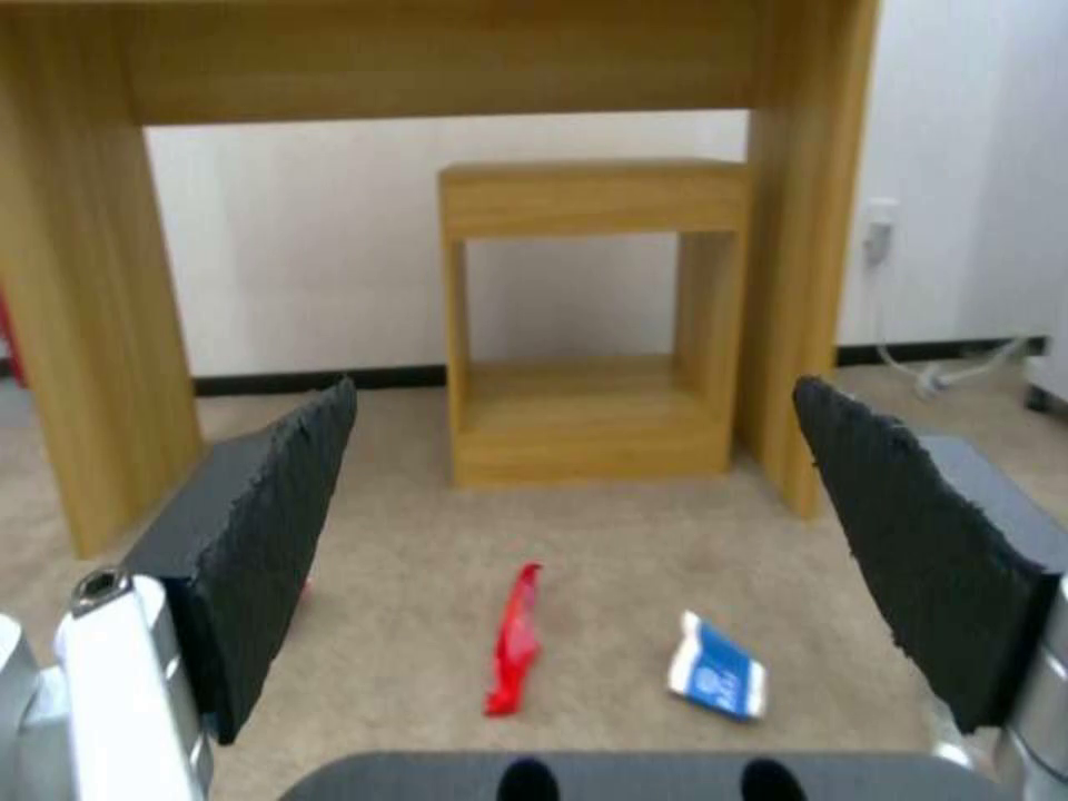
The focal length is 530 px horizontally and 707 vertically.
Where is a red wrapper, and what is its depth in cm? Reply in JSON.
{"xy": [512, 640], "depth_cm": 73.2}
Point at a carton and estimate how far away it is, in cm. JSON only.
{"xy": [717, 679], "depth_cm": 66.9}
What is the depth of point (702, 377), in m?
1.20
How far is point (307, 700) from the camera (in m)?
0.70
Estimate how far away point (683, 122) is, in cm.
140.9
